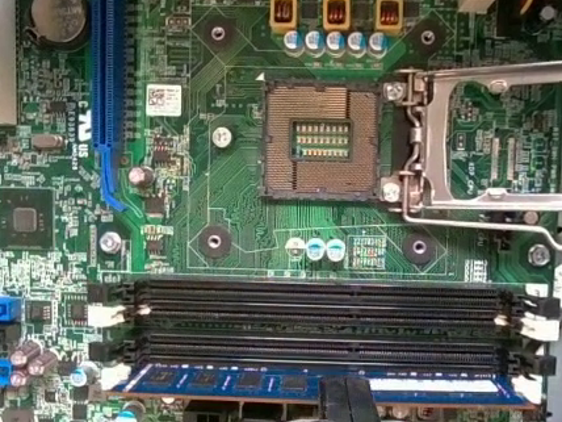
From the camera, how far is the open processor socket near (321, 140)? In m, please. Approximately 0.187 meters.
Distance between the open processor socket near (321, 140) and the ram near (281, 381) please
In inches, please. 3.4 inches
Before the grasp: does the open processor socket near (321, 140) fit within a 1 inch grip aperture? No
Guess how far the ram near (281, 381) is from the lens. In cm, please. Approximately 17.9 centimeters.
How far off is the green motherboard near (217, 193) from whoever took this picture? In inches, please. It's 7.5 inches away.
